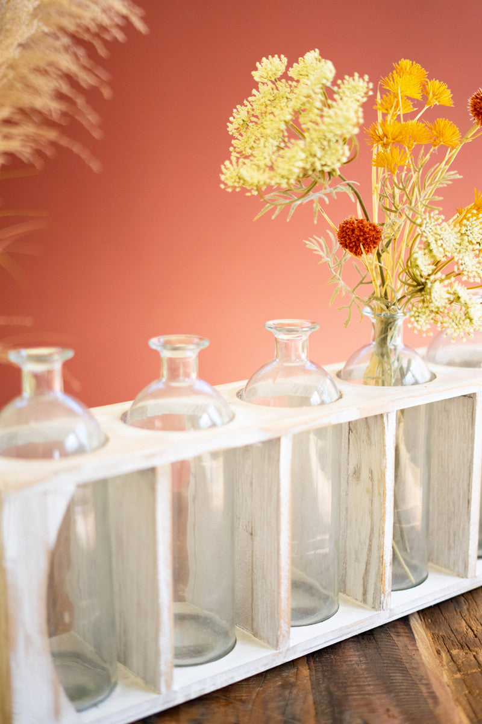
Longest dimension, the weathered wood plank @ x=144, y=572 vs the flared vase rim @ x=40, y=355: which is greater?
weathered wood plank
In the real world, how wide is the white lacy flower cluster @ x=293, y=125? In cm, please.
8
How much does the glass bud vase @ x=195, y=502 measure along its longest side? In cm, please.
20
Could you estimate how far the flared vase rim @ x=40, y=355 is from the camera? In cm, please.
62
